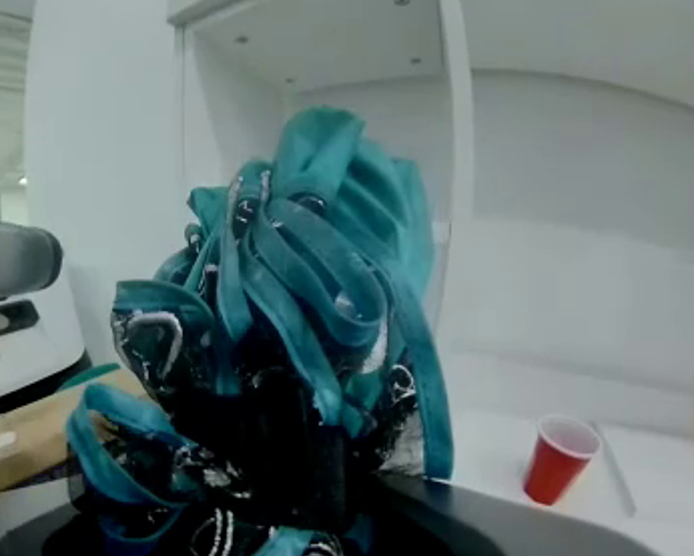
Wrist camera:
**Question:** How distant is the spot at pixel (93, 237) from the spot at pixel (464, 227)? Answer in inches. Round it.
**Answer:** 41 in.

**Question:** How far is it from the spot at pixel (484, 440) over to the spot at pixel (199, 167)? Answer in inches. Round it.
**Answer:** 20 in.

**Question:** Please determine how far apart the spot at pixel (143, 147) and the spot at pixel (255, 71) are. Answer in inches. Round it.
**Answer:** 18 in.

**Question:** How far is the spot at pixel (255, 71) from me, looking through this camera? Answer in inches. Round it.
**Answer:** 16 in.

**Question:** By what amount is the spot at pixel (93, 237) deeper than the spot at pixel (265, 243)? Answer in inches. Round it.
**Answer:** 26 in.

